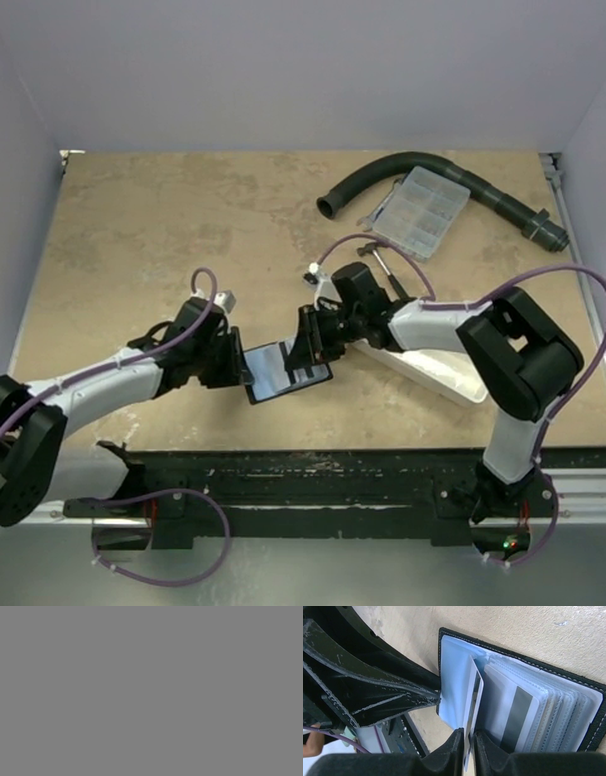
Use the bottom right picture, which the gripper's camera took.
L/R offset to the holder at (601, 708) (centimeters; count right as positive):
7
